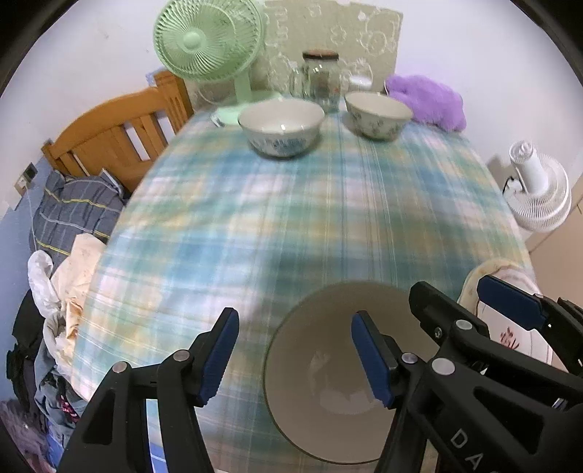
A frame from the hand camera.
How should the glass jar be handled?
Grip it gently around its body and keep it upright, since glass can break.
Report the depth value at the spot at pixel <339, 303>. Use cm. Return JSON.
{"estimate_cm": 14.3}
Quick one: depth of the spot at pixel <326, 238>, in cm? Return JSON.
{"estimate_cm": 25.0}
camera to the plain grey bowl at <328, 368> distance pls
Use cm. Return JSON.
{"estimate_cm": 12.9}
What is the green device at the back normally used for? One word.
Cooling
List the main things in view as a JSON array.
["green fan", "white fan", "bowls", "glass jar", "purple cloth", "table", "checked tablecloth", "wooden chair", "cushion", "black gripper"]
